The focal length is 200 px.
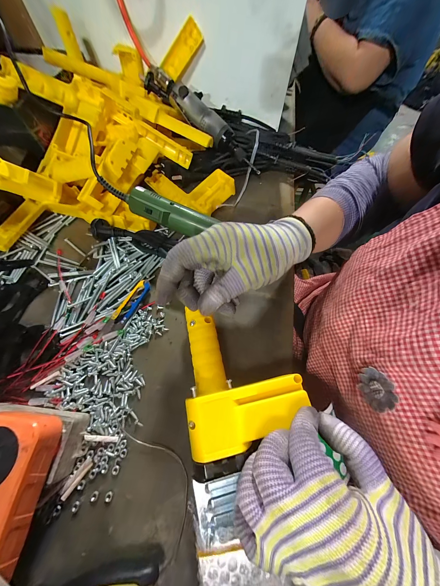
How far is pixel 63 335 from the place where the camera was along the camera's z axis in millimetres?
259

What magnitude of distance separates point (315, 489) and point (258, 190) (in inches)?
16.97

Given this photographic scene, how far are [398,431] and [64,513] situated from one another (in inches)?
11.94

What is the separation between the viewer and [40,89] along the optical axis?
1.016ft

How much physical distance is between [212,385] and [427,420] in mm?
166

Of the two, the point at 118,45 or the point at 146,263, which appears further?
the point at 118,45

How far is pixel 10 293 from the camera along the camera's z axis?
0.927ft

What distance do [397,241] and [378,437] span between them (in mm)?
178

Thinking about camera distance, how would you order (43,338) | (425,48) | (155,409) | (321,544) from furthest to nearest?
(425,48), (43,338), (155,409), (321,544)

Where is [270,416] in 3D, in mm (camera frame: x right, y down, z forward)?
(46, 112, 182)

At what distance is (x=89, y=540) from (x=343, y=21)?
1.157 m

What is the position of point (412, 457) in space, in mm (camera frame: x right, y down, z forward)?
(145, 124, 152)

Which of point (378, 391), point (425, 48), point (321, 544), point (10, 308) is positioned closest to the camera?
point (321, 544)

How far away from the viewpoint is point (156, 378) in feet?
0.791

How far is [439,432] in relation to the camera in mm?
138

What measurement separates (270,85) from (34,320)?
643mm

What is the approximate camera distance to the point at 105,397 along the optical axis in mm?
228

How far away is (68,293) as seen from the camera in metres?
0.281

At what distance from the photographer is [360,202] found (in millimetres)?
250

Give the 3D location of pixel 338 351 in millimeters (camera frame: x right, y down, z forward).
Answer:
(131, 65, 222)

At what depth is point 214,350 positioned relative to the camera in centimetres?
21.6

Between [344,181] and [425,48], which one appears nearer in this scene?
[344,181]

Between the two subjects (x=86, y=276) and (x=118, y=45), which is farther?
(x=118, y=45)
